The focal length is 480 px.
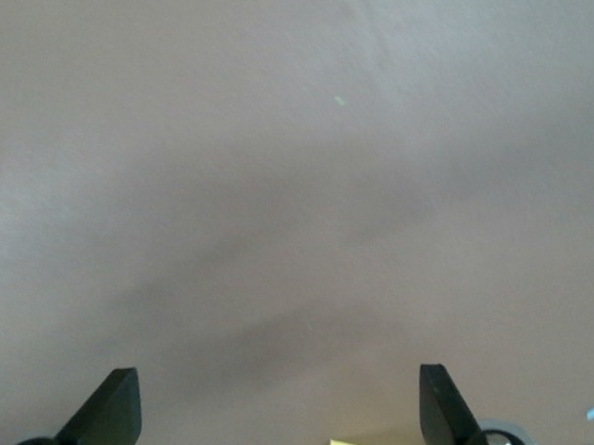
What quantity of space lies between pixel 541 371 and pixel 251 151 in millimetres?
217

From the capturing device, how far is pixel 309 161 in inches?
10.19

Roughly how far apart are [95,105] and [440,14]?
189 mm

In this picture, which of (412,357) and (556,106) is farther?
(412,357)

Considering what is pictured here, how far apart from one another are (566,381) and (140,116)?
29.3cm

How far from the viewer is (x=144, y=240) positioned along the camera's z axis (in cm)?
27.2

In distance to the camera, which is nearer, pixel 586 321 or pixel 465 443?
pixel 465 443

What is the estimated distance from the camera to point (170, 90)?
0.827 ft

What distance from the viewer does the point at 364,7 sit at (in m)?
0.239

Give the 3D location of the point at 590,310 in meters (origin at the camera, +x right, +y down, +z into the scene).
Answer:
(0.173, 0.052, 0.275)

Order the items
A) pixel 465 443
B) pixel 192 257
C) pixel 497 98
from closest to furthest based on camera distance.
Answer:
pixel 465 443 → pixel 497 98 → pixel 192 257

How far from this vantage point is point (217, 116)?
0.254 metres

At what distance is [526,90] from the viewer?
0.247 metres

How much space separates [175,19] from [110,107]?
0.059 m

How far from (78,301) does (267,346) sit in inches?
4.46

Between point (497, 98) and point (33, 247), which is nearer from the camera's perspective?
point (497, 98)

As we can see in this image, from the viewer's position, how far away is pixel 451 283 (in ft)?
0.896

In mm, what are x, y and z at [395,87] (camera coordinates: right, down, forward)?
(52, -72, 248)

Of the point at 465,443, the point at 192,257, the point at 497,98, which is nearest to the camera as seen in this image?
the point at 465,443

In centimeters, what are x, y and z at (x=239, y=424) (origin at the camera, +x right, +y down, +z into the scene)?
(-3.5, 12.4, 29.8)

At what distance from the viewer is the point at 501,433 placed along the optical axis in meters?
0.107

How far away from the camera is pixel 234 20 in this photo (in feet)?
0.795

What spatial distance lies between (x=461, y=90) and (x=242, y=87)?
0.117m
